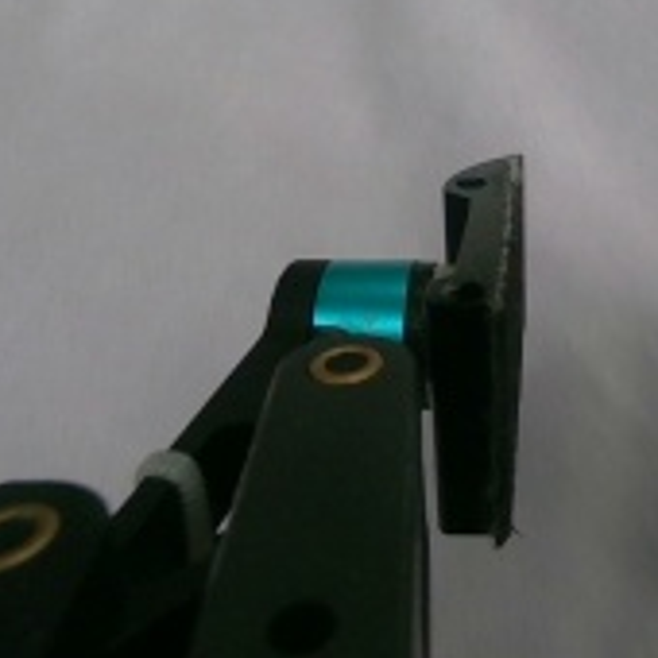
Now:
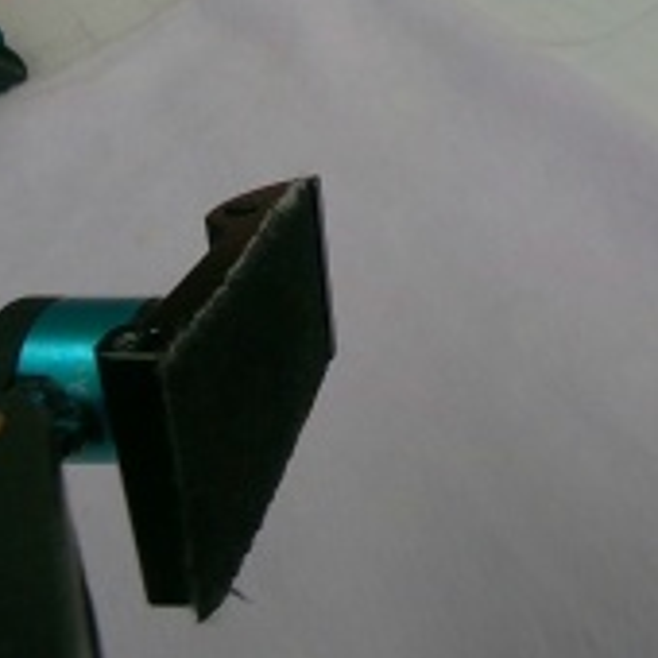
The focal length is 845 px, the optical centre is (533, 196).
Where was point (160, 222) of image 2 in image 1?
out of view
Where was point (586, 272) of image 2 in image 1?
out of view
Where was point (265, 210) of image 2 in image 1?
on the gripper
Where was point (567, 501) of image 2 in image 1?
[306, 11]
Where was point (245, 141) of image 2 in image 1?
out of view
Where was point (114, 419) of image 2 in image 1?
on the gripper
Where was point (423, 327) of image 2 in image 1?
out of view
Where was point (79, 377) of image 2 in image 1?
on the gripper
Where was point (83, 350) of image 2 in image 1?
on the gripper
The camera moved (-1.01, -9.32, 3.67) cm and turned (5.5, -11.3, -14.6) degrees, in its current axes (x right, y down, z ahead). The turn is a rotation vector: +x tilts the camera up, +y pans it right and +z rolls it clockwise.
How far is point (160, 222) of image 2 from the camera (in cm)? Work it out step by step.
In image 1: out of view, so can't triangulate
Depth ≈ 23.5 cm
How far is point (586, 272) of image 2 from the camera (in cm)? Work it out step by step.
In image 1: out of view, so can't triangulate
Depth ≈ 20.9 cm
